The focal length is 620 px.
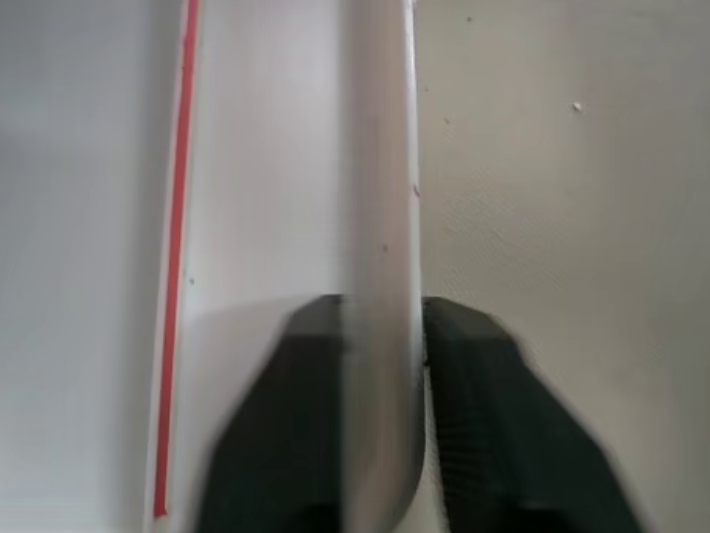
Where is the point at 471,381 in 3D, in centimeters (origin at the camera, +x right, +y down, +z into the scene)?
(1.5, 1.5, 7.8)

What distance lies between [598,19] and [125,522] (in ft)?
0.457

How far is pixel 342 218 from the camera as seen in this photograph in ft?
0.404

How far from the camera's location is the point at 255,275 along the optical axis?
117 millimetres

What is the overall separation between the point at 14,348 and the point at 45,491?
0.026 meters

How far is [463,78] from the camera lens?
12.5cm

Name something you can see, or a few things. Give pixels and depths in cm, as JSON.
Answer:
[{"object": "tray", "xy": [33, 202], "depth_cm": 11.5}]

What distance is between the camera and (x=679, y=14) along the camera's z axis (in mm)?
139

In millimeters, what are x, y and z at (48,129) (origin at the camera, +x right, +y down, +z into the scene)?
(-60, -27, 119)

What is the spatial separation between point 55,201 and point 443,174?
74 mm

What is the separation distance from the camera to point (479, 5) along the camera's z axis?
0.430ft

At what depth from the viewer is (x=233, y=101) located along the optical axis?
0.127 metres

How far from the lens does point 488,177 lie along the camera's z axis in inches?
4.68

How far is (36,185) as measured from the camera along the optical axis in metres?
0.116

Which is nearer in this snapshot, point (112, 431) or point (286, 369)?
point (286, 369)

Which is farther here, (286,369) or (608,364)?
(608,364)

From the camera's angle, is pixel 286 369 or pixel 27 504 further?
pixel 27 504

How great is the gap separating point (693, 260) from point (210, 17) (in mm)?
111
